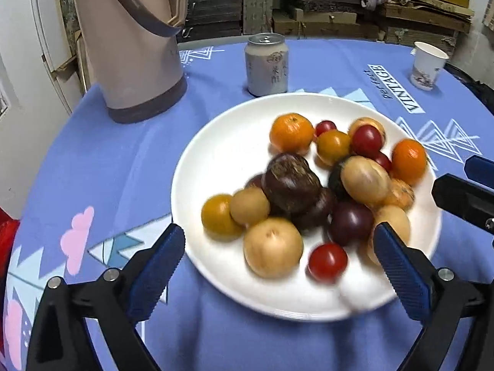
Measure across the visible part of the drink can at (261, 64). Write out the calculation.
Real size ~ 6.2 cm
Endpoints: (245, 66), (288, 63)
Apparent size = sqrt((288 - 245)**2 + (66 - 63)**2) = 43 px
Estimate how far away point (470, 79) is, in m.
1.12
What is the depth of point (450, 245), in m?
0.18
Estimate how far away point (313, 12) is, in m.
1.10
